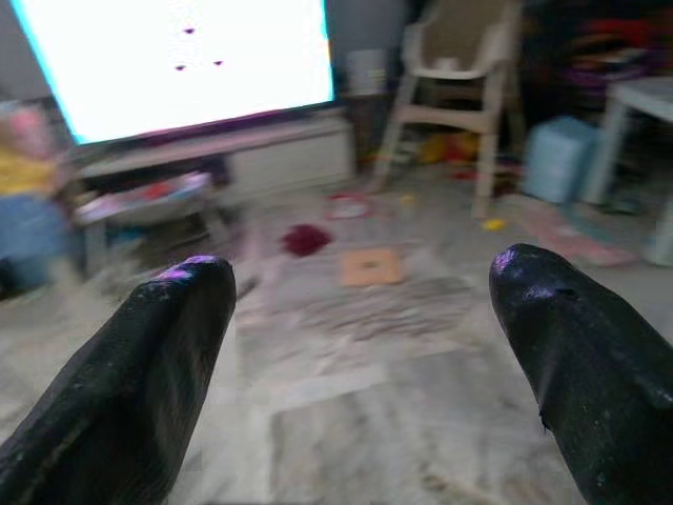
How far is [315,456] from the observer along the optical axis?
3.097 ft

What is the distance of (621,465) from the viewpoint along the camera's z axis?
2.40 inches

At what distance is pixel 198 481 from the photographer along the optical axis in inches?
36.47

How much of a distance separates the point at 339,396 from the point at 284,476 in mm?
225

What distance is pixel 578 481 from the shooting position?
70 mm

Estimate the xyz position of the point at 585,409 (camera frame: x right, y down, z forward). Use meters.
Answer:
(0.039, 0.024, 0.067)

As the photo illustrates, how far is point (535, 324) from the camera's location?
7.9 cm

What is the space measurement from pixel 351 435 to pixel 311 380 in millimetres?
190

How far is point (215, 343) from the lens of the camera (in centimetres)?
9.3

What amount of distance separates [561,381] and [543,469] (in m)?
0.985

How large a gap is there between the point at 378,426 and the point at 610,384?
1001 millimetres

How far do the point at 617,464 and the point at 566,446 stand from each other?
11 millimetres

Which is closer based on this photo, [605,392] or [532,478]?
[605,392]

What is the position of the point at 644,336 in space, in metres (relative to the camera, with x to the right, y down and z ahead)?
(0.045, 0.012, 0.063)

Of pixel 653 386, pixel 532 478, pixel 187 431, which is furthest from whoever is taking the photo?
pixel 532 478

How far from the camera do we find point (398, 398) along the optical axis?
3.413ft

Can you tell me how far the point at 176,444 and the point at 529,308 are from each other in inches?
2.66

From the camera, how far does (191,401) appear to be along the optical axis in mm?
78

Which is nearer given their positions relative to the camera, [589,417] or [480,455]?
[589,417]

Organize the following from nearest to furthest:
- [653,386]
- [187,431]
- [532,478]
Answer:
[653,386] → [187,431] → [532,478]

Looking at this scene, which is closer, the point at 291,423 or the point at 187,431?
the point at 187,431

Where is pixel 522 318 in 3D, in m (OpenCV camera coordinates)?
(0.036, 0.013, 0.084)

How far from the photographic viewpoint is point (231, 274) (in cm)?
10.5
